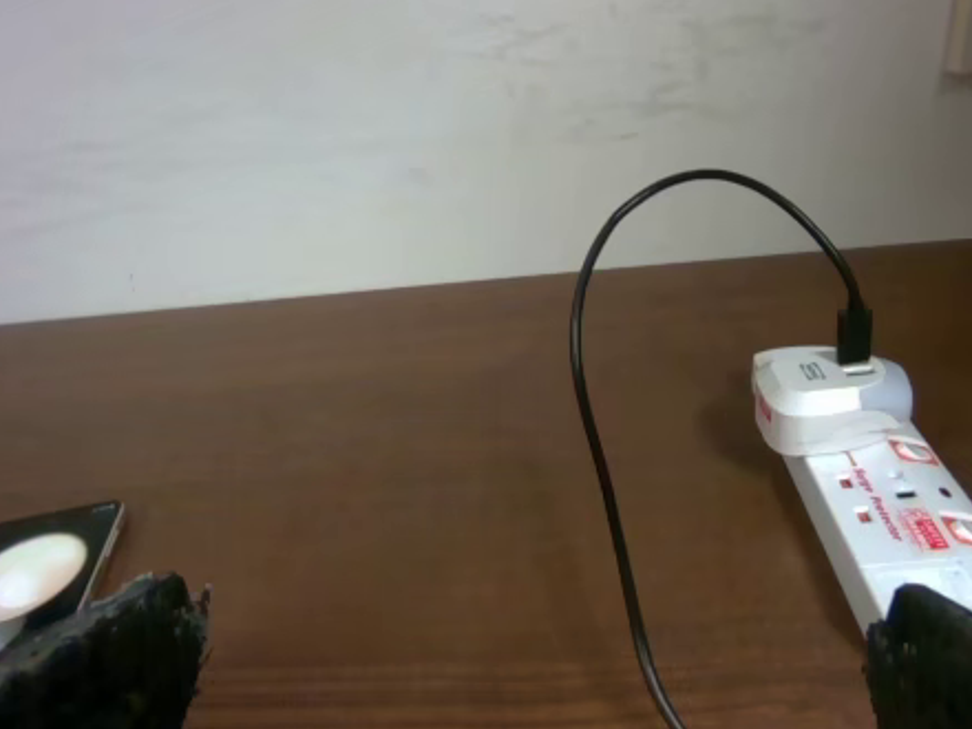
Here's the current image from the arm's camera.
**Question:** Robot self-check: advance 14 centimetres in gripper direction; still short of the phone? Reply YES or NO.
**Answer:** YES.

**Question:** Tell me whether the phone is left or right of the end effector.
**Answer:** left

